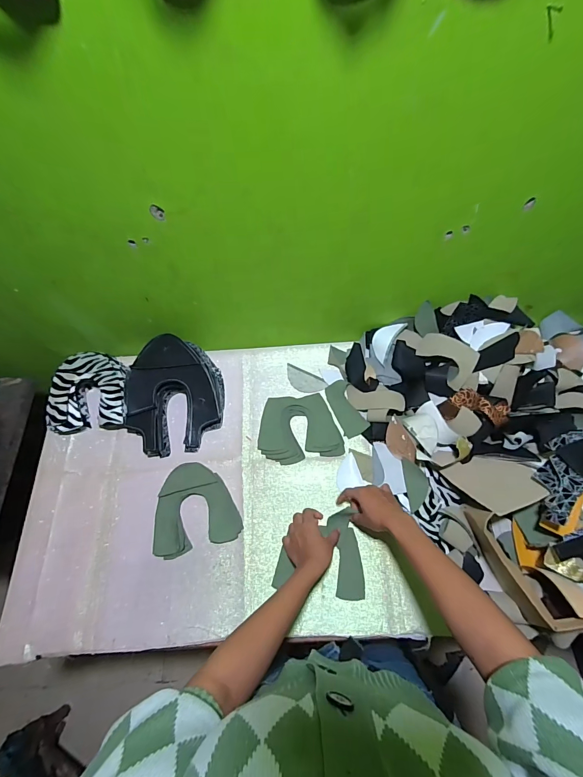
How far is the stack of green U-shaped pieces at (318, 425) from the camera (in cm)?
73.2
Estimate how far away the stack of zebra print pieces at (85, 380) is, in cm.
75.7
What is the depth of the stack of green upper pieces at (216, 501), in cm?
68.2
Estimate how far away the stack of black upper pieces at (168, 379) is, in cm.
73.7
